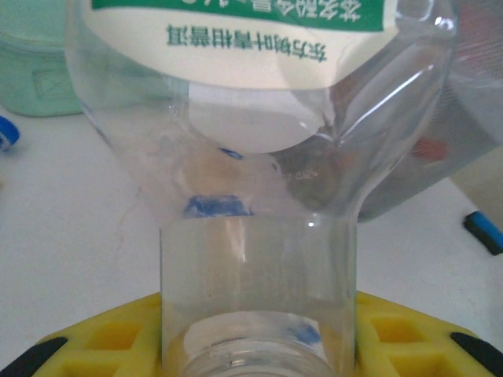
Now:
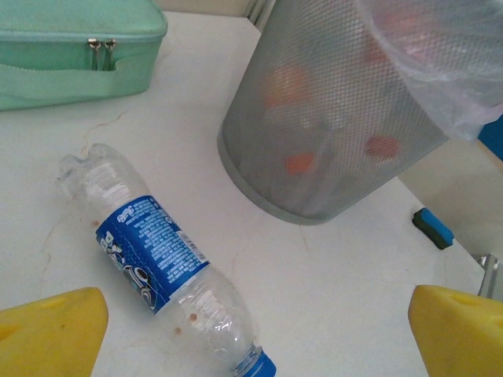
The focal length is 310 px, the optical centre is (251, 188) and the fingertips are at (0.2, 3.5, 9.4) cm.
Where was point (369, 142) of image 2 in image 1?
[415, 145]
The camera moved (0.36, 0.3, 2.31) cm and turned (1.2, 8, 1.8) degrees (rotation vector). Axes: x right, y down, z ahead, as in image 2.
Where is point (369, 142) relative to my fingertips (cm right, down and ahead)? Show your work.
In image 1: (415, 145)
Lens distortion: small
Without the rotation = (415, 145) rotated by (-1.2, -8, -1.8) degrees = (362, 150)
Shift in y = 150 - 142 = 8 px, too small to triangulate
Depth by eye: about 25.9 cm
Right of the camera = (x - centre x) * depth / focal length = (369 - 251) * 25.9 / 310 = 9.9 cm
Down from the camera = (y - centre y) * depth / focal length = (142 - 188) * 25.9 / 310 = -3.8 cm
Offset = (right, down, depth) - fingertips = (9.9, -3.8, 25.9) - (0.2, 3.5, 9.4) = (9.7, -7.3, 16.5) cm
Between the fingers? no
